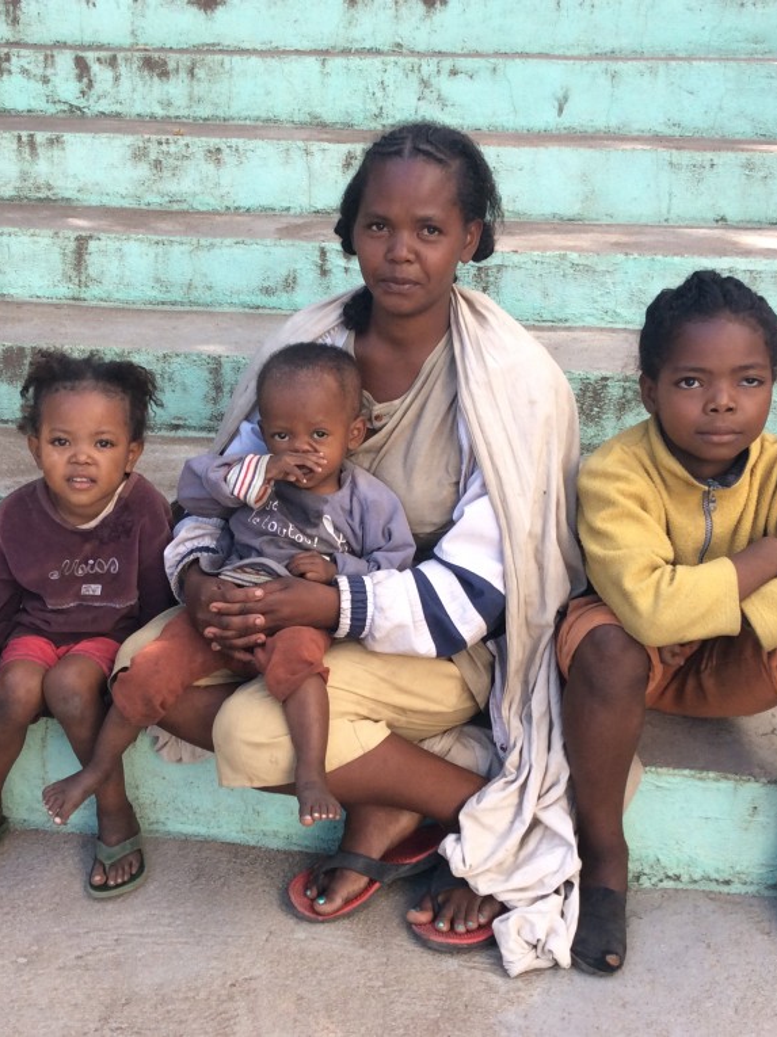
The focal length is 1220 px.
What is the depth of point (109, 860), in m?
2.484
